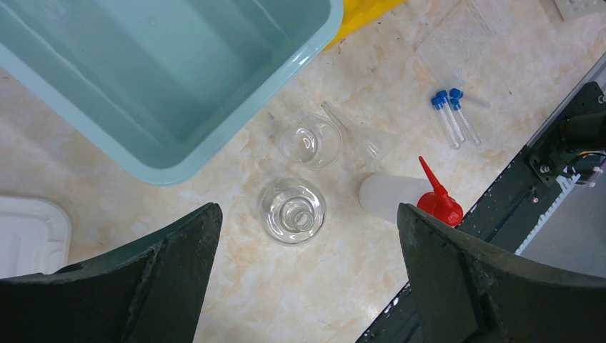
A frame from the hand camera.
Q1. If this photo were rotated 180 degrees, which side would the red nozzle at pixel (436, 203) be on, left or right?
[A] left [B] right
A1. A

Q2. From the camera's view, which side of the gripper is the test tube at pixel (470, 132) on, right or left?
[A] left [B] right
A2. B

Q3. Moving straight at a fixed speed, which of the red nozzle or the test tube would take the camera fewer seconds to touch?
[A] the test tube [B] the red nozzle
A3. B

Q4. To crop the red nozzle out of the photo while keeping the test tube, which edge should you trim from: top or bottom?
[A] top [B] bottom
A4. B

